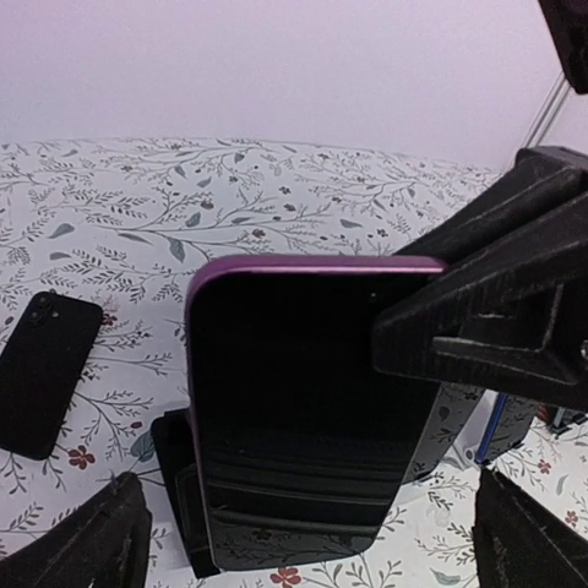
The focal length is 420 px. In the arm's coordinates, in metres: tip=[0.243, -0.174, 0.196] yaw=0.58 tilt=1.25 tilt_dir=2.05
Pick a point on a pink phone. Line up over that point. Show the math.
Pink phone: at (306, 435)
Where the gripper would land: (259, 542)
Gap right in the image ≈ 0.001 m
Gap up in the image ≈ 0.021 m
Image right, in the arm's axes = (cos(yaw), sin(yaw)) = (cos(0.58), sin(0.58)) = (0.836, 0.548)
Image up, in the arm's axes = (-sin(yaw), cos(yaw)) = (-0.548, 0.836)
Move = gap right * image right + gap up * image up = 0.001 * (0.836, 0.548) + 0.021 * (-0.548, 0.836) = (-0.011, 0.018) m
New position = tip + move = (0.243, -0.174) + (-0.011, 0.018) = (0.232, -0.156) m
Length of the move = sqrt((-0.011)^2 + 0.018^2) = 0.021 m
Lined up to begin with (within 0.02 m)? 0.021 >= 0.02, so no
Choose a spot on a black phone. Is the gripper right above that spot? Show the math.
Black phone: at (17, 417)
Where the gripper would land: (259, 542)
Gap right in the image ≈ -0.164 m
Gap up in the image ≈ 0.075 m
Image right, in the arm's axes = (cos(yaw), sin(yaw)) = (cos(0.58), sin(0.58)) = (0.836, 0.548)
Image up, in the arm's axes = (-sin(yaw), cos(yaw)) = (-0.548, 0.836)
Move = gap right * image right + gap up * image up = -0.164 * (0.836, 0.548) + 0.075 * (-0.548, 0.836) = (-0.178, -0.027) m
New position = tip + move = (0.243, -0.174) + (-0.178, -0.027) = (0.065, -0.201) m
Length of the move = sqrt((-0.178)^2 + (-0.027)^2) = 0.180 m
Lined up (within 0.02 m)? 0.180 >= 0.02, so no
